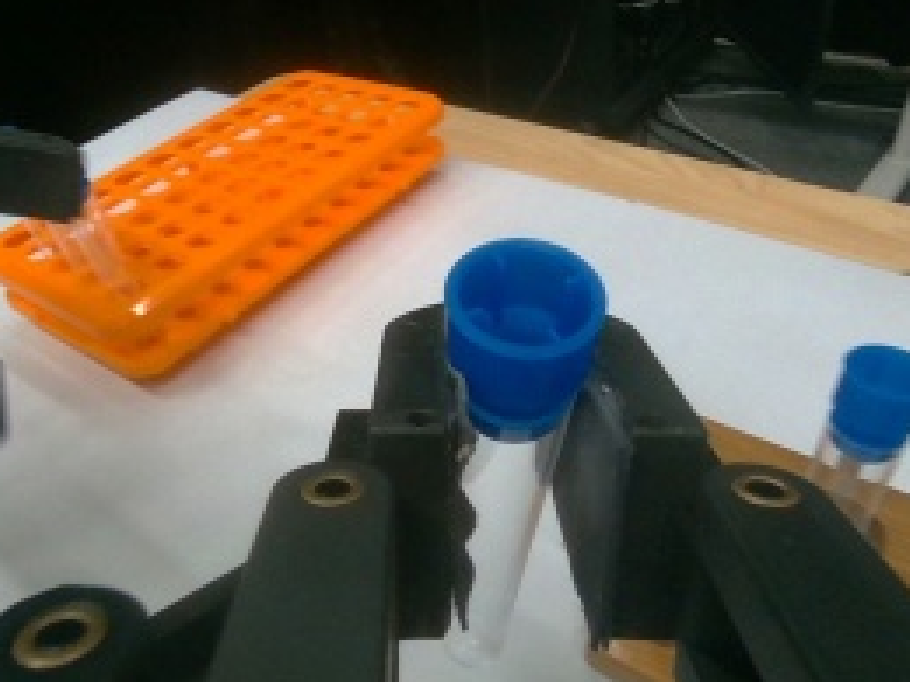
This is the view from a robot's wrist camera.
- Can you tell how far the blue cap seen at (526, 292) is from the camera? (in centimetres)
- Roughly 8.2 centimetres from the viewpoint.
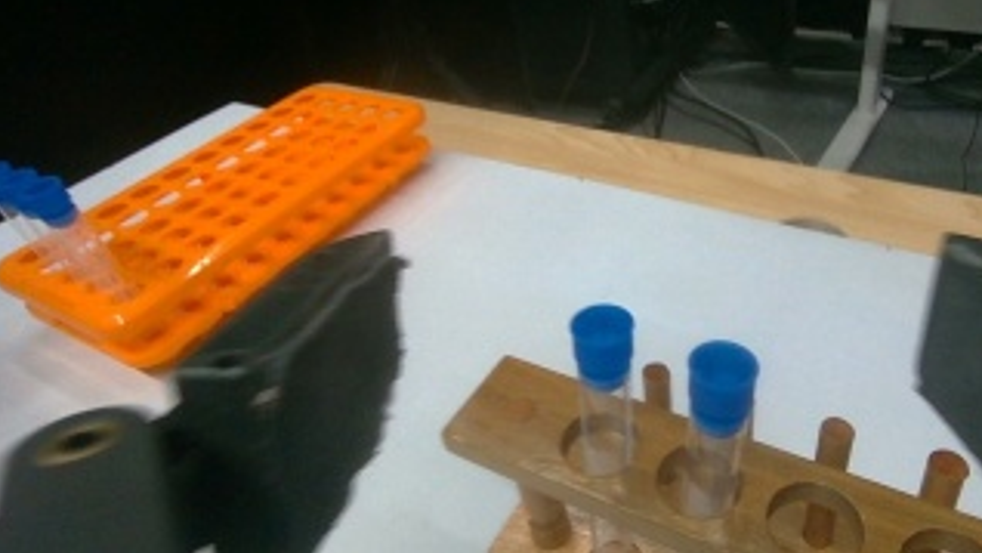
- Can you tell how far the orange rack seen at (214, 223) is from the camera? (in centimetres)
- Roughly 38.1 centimetres from the viewpoint.
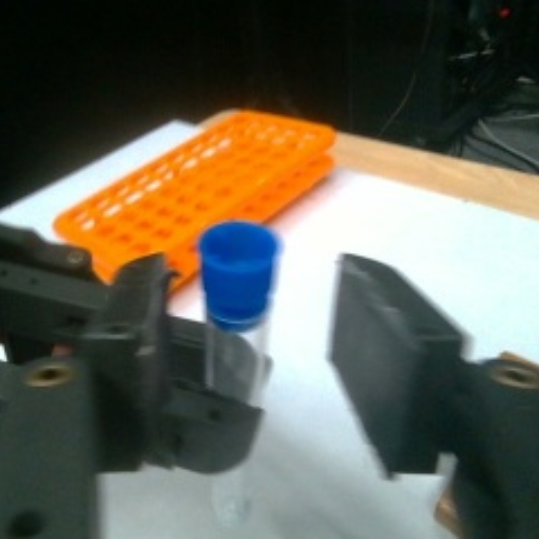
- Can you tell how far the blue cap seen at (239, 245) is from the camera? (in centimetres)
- Roughly 10.0 centimetres from the viewpoint.
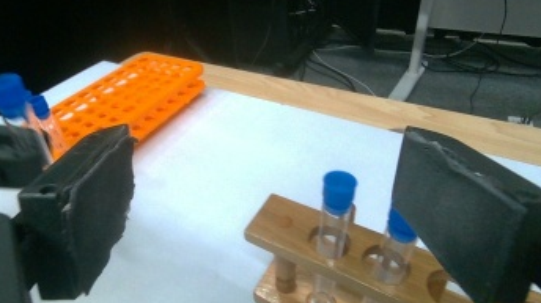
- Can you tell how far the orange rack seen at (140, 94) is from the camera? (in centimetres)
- Roughly 43.8 centimetres from the viewpoint.
